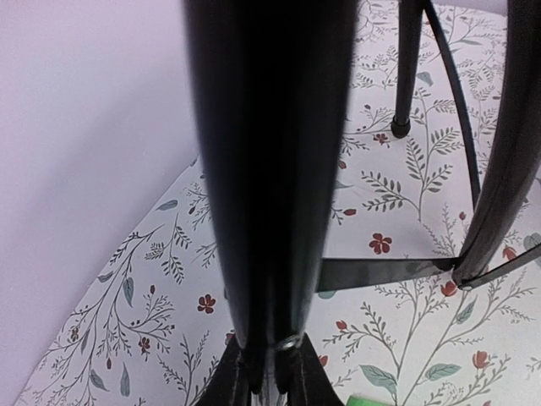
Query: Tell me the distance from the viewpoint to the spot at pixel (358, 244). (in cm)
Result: 20.3 cm.
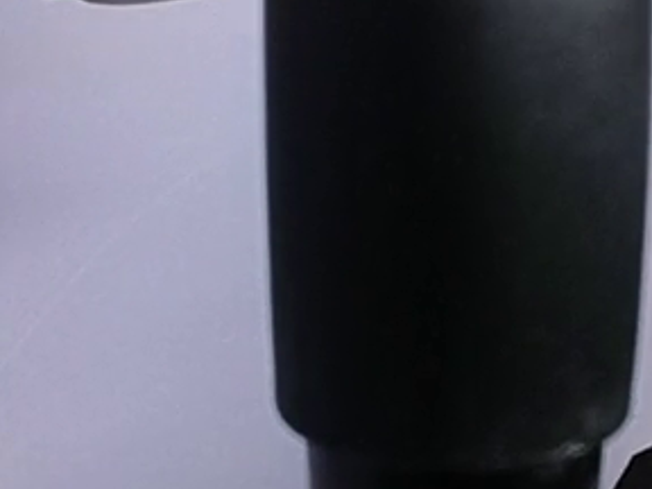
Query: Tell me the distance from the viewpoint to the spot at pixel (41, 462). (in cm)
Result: 44.0 cm.
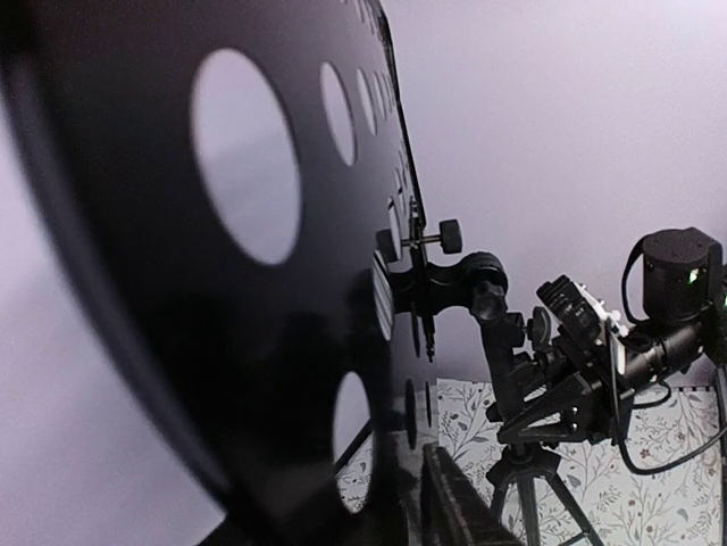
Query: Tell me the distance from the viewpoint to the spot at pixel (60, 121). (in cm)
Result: 3.2 cm.
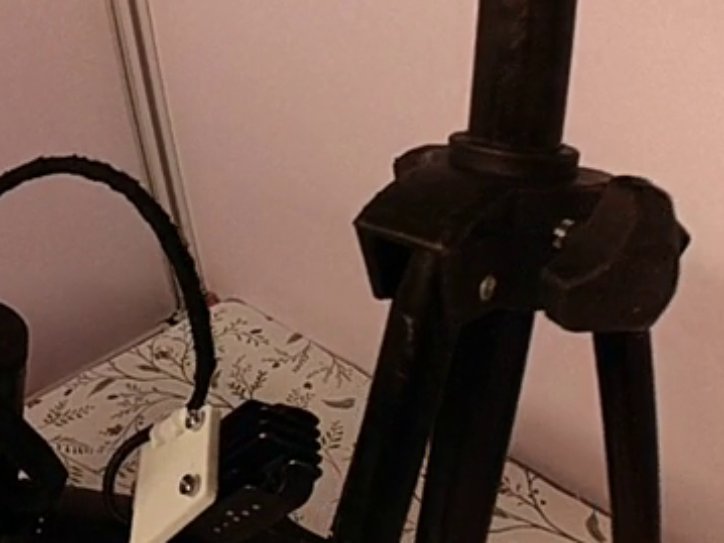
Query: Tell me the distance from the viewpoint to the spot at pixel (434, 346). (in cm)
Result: 11.6 cm.
